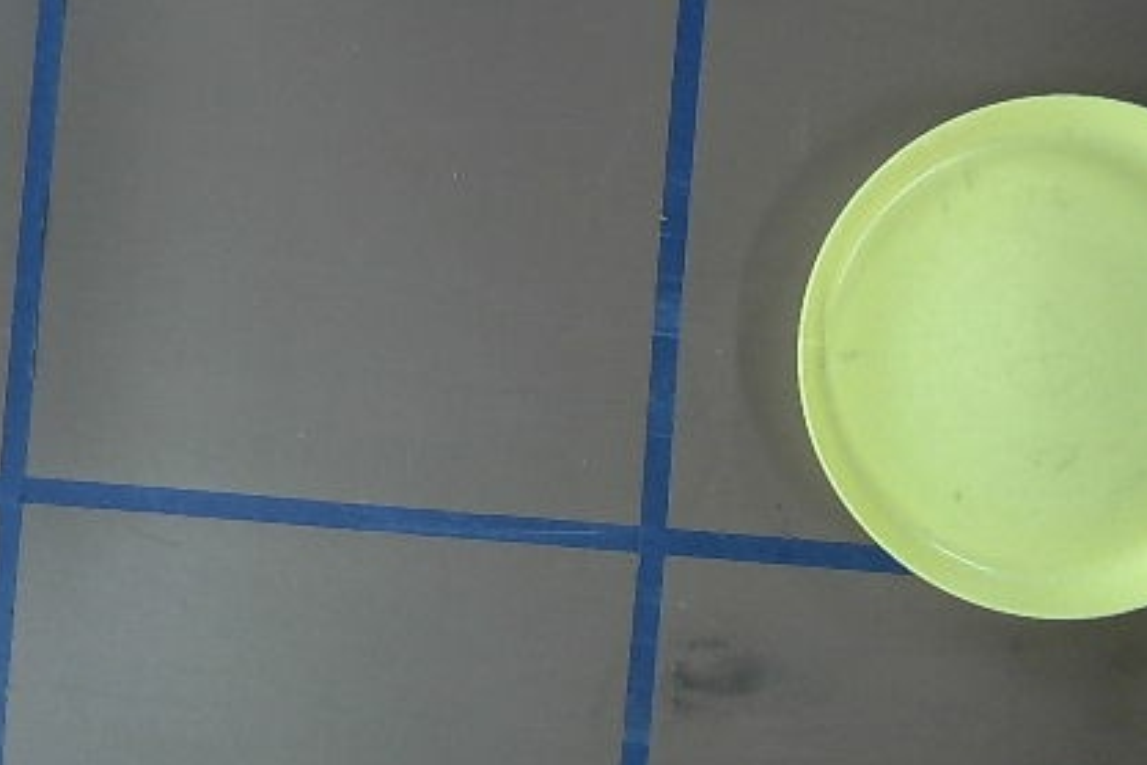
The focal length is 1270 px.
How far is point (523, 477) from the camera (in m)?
0.47
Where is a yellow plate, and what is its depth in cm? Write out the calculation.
Pixel: (1063, 356)
Edge pixels: (1064, 94), (1064, 617)
Size in the image = 617 - 94 = 523 px
Real size ≈ 18.6 cm
Depth = focal length · real size / size in the image = 1270 · 18.6 / 523 = 45.2 cm
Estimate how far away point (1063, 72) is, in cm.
46.5
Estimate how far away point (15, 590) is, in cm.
48.3
